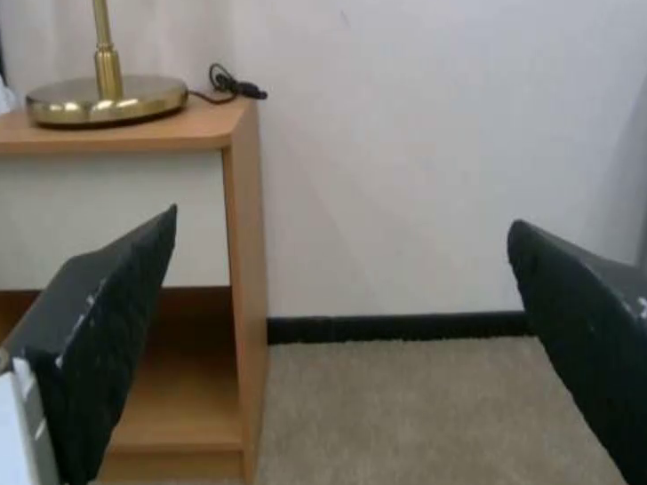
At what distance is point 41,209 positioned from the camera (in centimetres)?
56.6

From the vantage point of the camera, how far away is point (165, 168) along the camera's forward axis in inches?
21.98

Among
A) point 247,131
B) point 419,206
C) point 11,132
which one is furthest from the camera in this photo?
point 419,206

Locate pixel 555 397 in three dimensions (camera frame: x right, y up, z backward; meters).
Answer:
(0.463, -0.232, -0.880)

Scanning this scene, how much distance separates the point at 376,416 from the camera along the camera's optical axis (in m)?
0.842

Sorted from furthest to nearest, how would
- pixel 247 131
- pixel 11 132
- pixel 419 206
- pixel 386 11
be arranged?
pixel 419 206, pixel 386 11, pixel 247 131, pixel 11 132

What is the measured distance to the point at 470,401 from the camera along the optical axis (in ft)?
2.866

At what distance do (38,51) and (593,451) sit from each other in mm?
1182

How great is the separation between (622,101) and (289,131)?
0.683 metres

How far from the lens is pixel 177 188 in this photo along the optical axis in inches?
22.31

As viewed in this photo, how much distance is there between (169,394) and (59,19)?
0.585 meters

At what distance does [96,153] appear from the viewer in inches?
21.62

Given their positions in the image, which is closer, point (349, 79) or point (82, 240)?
point (82, 240)

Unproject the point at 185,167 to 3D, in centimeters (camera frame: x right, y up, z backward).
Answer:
(-18.1, 7.4, -56.0)

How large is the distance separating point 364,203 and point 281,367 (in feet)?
1.060

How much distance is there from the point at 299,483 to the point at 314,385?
203mm

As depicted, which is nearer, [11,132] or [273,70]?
[11,132]

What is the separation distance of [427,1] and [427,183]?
273 millimetres

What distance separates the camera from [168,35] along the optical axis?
83.8 centimetres

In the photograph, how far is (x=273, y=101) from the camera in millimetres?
877

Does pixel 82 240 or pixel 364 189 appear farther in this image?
pixel 364 189

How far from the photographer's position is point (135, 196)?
567mm

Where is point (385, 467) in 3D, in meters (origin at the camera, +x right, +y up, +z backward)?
(0.105, -0.288, -0.748)
